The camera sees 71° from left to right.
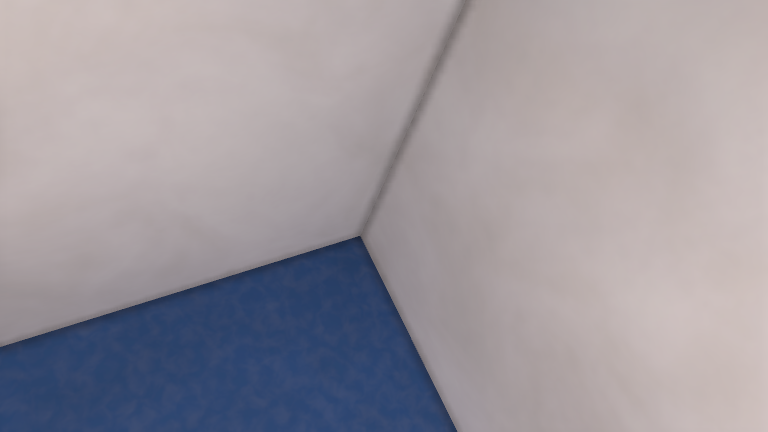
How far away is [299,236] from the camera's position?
1.77 metres

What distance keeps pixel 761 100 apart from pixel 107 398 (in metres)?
1.65

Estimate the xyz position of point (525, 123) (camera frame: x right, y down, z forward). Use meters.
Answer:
(0.286, -0.187, 1.082)

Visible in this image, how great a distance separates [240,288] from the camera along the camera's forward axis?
5.840ft

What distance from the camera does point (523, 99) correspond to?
107.0 centimetres

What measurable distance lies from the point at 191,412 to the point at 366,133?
0.95m

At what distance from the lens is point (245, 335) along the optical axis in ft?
5.59

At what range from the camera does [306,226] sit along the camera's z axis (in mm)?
1733

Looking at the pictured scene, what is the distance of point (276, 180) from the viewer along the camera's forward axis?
4.651 feet

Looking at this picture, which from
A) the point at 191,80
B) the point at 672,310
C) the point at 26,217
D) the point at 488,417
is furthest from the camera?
the point at 488,417

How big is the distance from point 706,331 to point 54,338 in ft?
5.39

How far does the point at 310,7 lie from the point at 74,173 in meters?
0.57

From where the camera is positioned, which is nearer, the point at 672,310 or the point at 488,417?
the point at 672,310

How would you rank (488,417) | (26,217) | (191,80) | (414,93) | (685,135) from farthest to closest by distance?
(488,417) > (414,93) > (26,217) > (191,80) > (685,135)

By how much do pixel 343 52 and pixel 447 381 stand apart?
42.22 inches

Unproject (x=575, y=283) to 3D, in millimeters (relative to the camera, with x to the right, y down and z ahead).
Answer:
(384, 136, 1077)

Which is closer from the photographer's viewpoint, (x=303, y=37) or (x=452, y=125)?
(x=303, y=37)

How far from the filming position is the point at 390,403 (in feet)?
5.61

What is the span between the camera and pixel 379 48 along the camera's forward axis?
115.2 cm

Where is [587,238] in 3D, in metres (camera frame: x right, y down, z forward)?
(0.386, 0.043, 1.017)

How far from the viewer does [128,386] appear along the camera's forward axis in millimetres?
1545

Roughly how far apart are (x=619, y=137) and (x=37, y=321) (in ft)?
5.04

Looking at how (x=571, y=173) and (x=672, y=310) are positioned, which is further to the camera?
(x=571, y=173)
